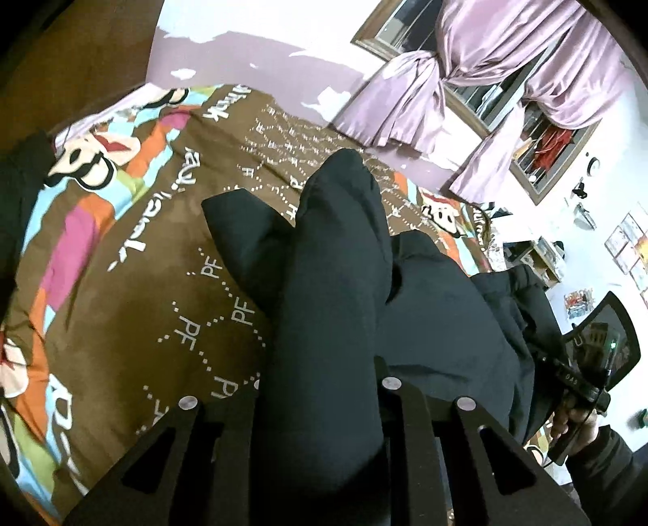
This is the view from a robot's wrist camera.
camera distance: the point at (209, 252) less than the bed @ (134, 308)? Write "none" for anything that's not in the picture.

nope

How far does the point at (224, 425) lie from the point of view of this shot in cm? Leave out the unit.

6.0

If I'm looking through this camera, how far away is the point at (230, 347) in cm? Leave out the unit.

24.2

